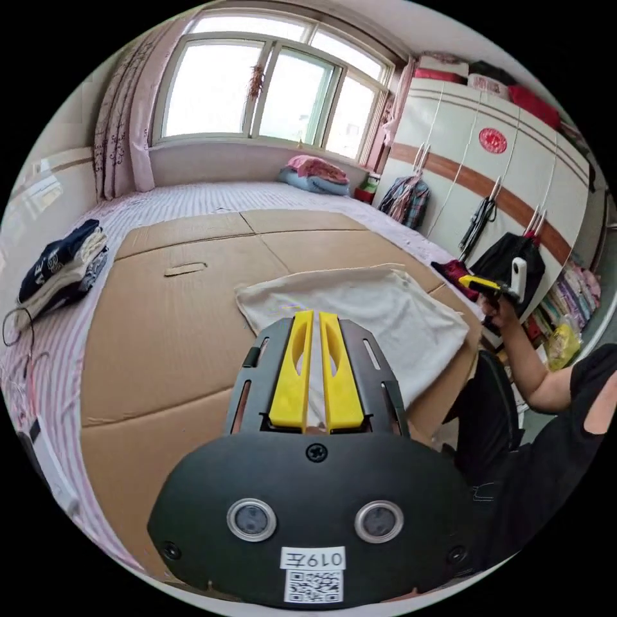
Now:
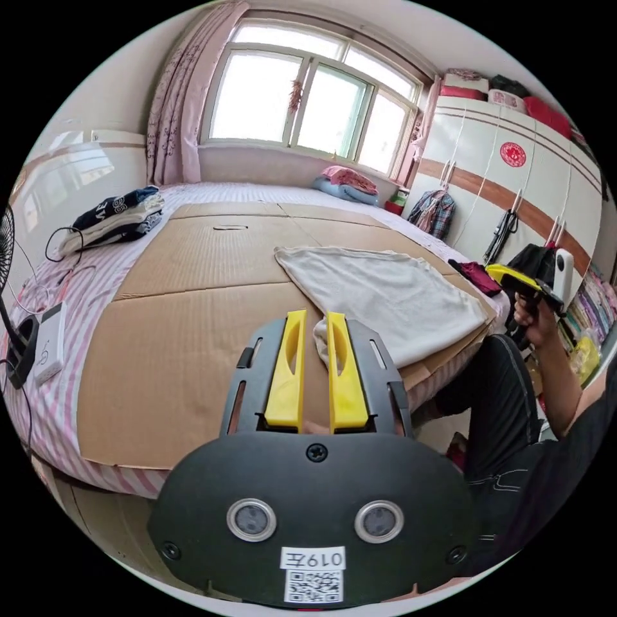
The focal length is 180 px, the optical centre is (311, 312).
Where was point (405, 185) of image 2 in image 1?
[375, 170]
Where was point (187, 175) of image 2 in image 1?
[139, 183]
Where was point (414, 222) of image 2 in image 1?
[387, 210]
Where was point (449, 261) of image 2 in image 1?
[432, 265]
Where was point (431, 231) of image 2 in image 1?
[405, 220]
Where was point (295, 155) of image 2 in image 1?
[258, 146]
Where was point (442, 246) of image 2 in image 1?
[420, 241]
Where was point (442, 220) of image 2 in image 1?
[416, 207]
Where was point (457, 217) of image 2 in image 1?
[432, 204]
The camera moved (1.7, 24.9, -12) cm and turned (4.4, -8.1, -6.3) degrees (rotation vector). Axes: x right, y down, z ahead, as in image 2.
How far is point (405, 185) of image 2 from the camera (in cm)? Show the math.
In image 1: (375, 170)
Lens distortion: too large to triangulate
Depth ~ 350.4 cm
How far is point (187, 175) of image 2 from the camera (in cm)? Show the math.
In image 1: (139, 183)
Lens distortion: too large to triangulate
Depth ~ 178.4 cm
